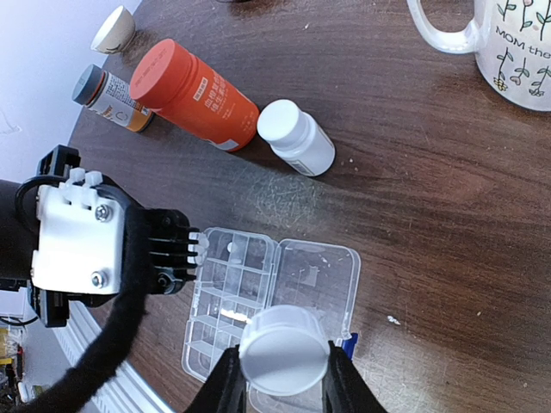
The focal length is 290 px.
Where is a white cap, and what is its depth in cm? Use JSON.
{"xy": [284, 348], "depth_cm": 8.0}
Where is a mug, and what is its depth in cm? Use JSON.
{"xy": [508, 34], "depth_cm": 10.2}
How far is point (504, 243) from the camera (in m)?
0.14
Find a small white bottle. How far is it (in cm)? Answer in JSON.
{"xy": [297, 139], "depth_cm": 17.1}
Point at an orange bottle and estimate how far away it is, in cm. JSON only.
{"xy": [173, 82], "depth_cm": 17.4}
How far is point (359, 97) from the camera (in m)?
0.21
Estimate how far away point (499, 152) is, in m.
0.15
